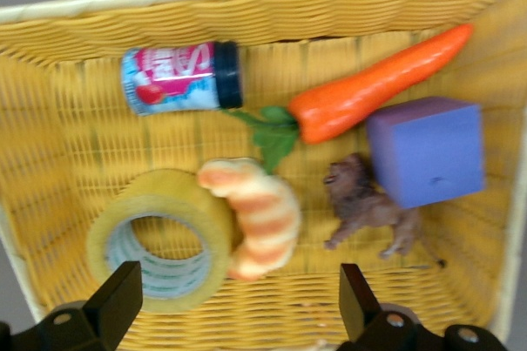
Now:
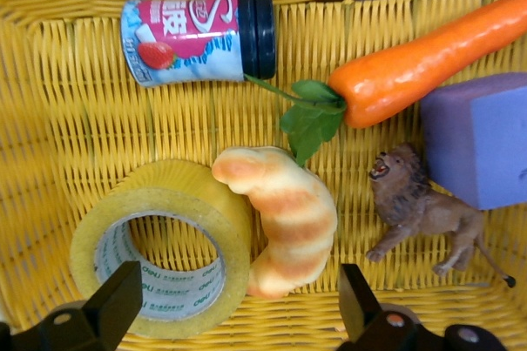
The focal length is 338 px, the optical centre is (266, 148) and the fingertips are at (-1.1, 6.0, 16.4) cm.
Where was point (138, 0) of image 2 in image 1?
[135, 51]
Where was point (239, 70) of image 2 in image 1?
[216, 103]
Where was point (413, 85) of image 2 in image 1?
[351, 112]
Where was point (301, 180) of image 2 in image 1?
[268, 186]
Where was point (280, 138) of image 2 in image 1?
[253, 151]
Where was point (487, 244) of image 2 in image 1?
[424, 234]
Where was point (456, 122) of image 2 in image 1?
[386, 140]
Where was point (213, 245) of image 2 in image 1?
[199, 238]
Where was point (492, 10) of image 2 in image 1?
[413, 52]
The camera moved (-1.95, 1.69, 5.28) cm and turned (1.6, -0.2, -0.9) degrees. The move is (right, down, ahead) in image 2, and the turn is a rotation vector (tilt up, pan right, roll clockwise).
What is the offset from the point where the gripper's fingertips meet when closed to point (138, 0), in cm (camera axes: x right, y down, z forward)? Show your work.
Same point in image 1: (135, 51)
Lens distortion: small
Corrected for the turn = (135, 51) rotated by (-1.6, 0.2, 0.9) degrees = (139, 59)
Disparity in y = 59 - 0 = 59 px
Pixels from centre = 59 - 148 = -89 px
Depth = (focal length · move down - pixels from centre · move ahead) / disparity = (338 · 1.69 - (-89) · 5.28) / 59 = (571.22 - (-469.92)) / 59 = 1041.14 / 59 = 17.6 cm
Right of the camera = (x - centre x) · depth / focal length = (138 - 266) · 17.6 / 338 = -6.7 cm
Down from the camera = (y - centre y) · depth / focal length = (0 - 148) · 17.6 / 338 = -7.7 cm
From the fingertips = (right, down, depth) - fingertips = (-6.7, -7.7, 17.6) - (-1.1, 6.0, 16.4) = (-5.6, -13.7, 1.2) cm
Between the fingers? no
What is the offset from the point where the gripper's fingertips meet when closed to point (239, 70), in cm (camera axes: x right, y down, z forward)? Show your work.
Same point in image 1: (216, 103)
Lens distortion: small
Corrected for the turn = (216, 103) rotated by (-1.6, 0.2, 0.9) degrees = (218, 112)
Disparity in y = 112 - 70 = 42 px
Pixels from centre = 112 - 148 = -36 px
Depth = (focal length · move down - pixels from centre · move ahead) / disparity = (338 · 1.69 - (-36) · 5.28) / 42 = (571.22 - (-190.08)) / 42 = 761.3 / 42 = 18.1 cm
Right of the camera = (x - centre x) · depth / focal length = (239 - 266) · 18.1 / 338 = -1.4 cm
Down from the camera = (y - centre y) · depth / focal length = (70 - 148) · 18.1 / 338 = -4.2 cm
From the fingertips = (right, down, depth) - fingertips = (-1.4, -4.2, 18.1) - (-1.1, 6.0, 16.4) = (-0.3, -10.2, 1.7) cm
Between the fingers? no
